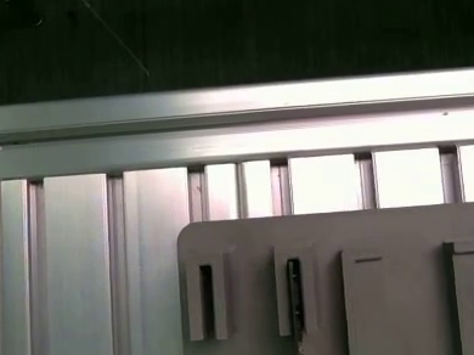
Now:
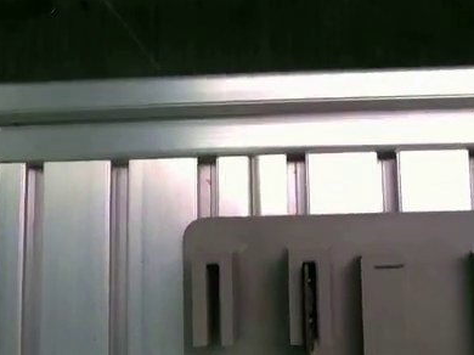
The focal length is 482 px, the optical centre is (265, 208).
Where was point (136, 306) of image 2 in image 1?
[136, 308]
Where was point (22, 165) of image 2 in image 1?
[23, 181]
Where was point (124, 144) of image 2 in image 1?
[118, 157]
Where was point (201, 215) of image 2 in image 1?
[193, 220]
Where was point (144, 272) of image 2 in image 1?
[142, 276]
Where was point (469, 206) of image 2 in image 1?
[442, 199]
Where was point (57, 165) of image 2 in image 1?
[56, 180]
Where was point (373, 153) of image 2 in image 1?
[351, 155]
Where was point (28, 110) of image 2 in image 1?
[26, 129]
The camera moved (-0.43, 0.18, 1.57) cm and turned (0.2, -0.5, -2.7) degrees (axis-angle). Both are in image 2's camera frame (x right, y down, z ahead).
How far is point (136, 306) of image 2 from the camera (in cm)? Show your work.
Match in image 1: (136, 308)
Lens distortion: small
Without the rotation = (136, 308) rotated by (-0.2, 0.5, 2.7) degrees = (136, 303)
Parallax in y = 303 - 306 = -3 px, too small to triangulate
Depth ≈ 20.7 cm
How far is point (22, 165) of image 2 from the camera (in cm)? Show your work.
Match in image 1: (23, 181)
Lens distortion: small
Without the rotation = (23, 181) rotated by (-0.2, 0.5, 2.7) degrees = (30, 172)
Parallax in x = 30 - 22 = 8 px, too small to triangulate
Depth ≈ 21.3 cm
